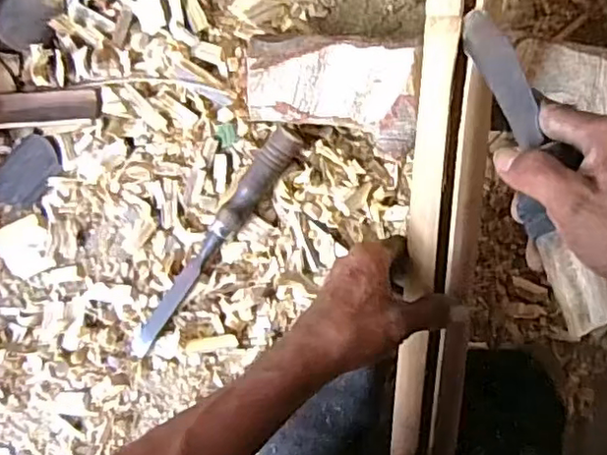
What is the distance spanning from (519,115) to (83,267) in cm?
40.7

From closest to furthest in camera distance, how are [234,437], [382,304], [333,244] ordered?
[234,437], [382,304], [333,244]

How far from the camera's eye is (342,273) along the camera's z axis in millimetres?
458

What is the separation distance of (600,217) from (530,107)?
0.10 meters

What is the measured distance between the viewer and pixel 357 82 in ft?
1.65

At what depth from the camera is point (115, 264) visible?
1.915 ft

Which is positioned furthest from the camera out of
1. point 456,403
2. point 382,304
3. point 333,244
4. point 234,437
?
point 333,244

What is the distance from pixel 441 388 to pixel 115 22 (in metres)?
0.42

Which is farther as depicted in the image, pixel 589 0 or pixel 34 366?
pixel 34 366

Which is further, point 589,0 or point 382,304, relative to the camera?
point 589,0

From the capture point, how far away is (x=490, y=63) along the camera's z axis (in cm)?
42.1

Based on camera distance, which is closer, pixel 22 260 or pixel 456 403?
pixel 456 403

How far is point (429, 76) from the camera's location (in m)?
0.47

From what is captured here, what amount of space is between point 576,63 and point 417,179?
0.507ft

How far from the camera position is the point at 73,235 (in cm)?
58.3

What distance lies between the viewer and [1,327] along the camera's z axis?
1.943ft

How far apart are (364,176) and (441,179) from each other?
9.6cm

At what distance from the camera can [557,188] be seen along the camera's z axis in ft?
1.11

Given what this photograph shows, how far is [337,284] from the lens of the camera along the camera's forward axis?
1.483 ft

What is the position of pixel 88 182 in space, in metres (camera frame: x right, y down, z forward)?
(-0.193, -0.040, 0.576)

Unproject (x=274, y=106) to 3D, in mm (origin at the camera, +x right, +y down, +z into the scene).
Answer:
(-21, -96, 502)

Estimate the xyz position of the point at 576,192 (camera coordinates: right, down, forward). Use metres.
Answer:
(0.148, -0.019, 0.330)

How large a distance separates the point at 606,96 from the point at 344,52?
0.678ft
